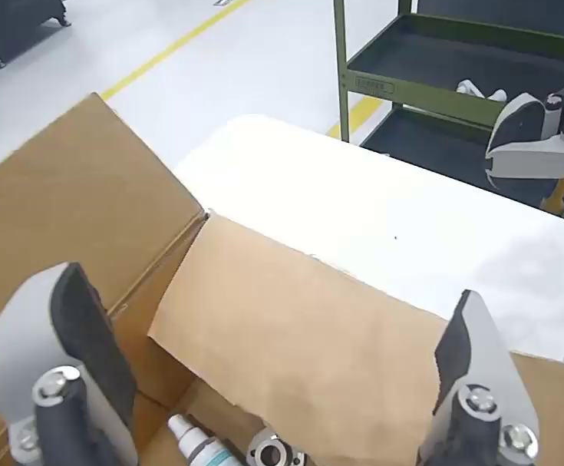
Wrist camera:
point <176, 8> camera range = 3.032 m
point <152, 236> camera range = 0.302 m
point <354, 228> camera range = 0.493 m
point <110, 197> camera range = 0.281 m
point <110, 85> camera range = 2.386 m
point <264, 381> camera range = 0.248 m
